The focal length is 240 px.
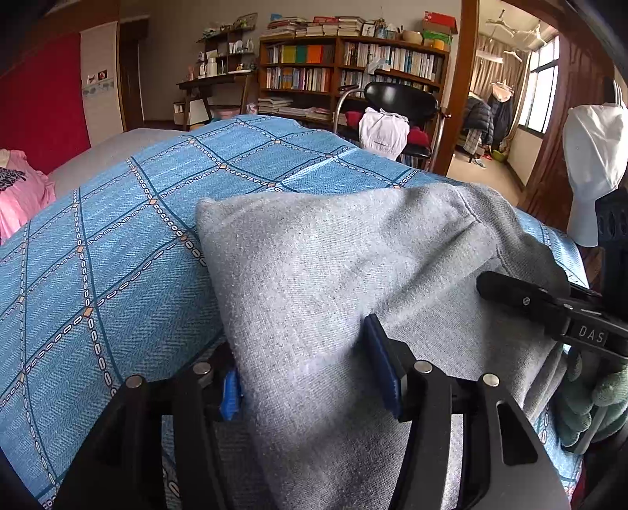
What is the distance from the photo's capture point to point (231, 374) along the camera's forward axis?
81 mm

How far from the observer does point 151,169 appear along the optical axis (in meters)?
0.303

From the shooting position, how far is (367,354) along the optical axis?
0.350 feet

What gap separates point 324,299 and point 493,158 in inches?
189.00

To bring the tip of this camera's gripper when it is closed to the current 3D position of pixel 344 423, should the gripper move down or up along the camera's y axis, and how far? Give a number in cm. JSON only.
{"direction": "down", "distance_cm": 3.6}

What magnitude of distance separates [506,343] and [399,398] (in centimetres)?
11.9

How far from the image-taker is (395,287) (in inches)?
5.53

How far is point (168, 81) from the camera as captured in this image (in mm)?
2450

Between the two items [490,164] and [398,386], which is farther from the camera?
[490,164]

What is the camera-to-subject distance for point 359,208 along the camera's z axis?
167mm

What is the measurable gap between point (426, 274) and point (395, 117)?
1.089 m

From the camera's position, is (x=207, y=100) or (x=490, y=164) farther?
(x=490, y=164)

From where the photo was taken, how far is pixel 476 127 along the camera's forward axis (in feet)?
7.395

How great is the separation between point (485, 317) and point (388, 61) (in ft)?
6.067

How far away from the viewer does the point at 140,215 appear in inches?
9.27

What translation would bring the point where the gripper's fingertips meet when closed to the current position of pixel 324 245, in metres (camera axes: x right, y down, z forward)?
(0.007, -0.043, 0.010)

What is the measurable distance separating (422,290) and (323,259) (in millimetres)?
66

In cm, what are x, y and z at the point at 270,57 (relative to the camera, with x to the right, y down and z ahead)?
(-38.4, -185.9, 162.3)

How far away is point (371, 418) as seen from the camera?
89 mm

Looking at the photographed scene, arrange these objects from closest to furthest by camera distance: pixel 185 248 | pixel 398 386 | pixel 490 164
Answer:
1. pixel 398 386
2. pixel 185 248
3. pixel 490 164

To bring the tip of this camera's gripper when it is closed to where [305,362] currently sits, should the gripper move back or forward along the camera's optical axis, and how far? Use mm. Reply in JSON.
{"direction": "back", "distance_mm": 33}

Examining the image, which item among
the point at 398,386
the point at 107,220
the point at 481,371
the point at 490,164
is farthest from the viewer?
the point at 490,164

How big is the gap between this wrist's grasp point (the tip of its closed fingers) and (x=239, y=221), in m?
0.076

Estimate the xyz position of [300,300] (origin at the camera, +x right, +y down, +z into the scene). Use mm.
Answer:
(-5, 20, 115)

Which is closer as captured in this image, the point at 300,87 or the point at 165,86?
the point at 300,87

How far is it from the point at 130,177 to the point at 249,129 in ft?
0.820

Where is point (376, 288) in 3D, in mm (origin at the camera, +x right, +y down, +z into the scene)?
(37, 17, 135)
